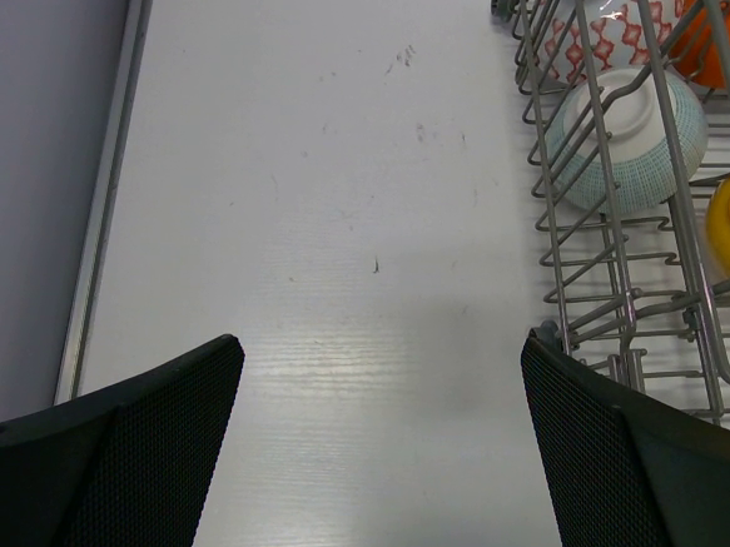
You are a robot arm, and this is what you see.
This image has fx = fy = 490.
**Question:** How far should you strafe to line up with the rack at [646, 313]?
**Answer:** 0.124 m to the right, approximately.

**Question:** From this vantage point, how far off is the rack?
**Answer:** 0.235 m, roughly.

